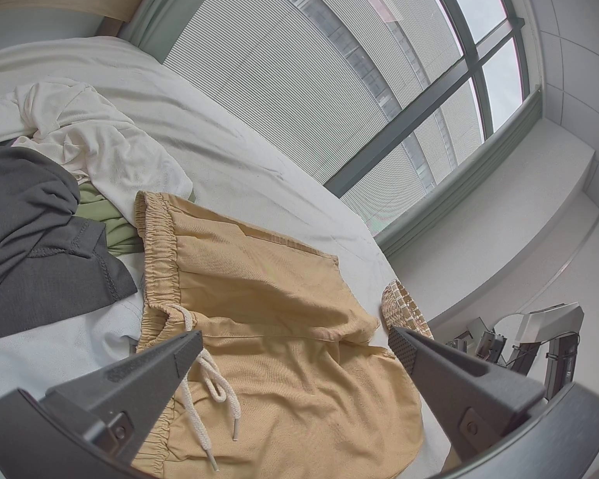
Which object lies further away from the lens, pixel (x=284, y=137) or pixel (x=249, y=406)?
That's pixel (x=284, y=137).
From this vantage point, how far off is pixel (x=304, y=302)?
Around 23.6 cm.
What's the distance from my viewpoint to pixel (x=295, y=56)?
82.4 cm or so.
How far is pixel (x=154, y=157) from pixel (x=408, y=71)?
roughly 156.3 cm
pixel (x=154, y=157) or pixel (x=408, y=71) nearer to camera
Should be pixel (x=154, y=157).
From the camera, how far is pixel (x=146, y=83)?
Pixel (x=146, y=83) sits about 37.9 cm away.
Give an estimate of the distance between pixel (x=304, y=302) and pixel (x=146, y=83).
Best guess: 69.3 cm.
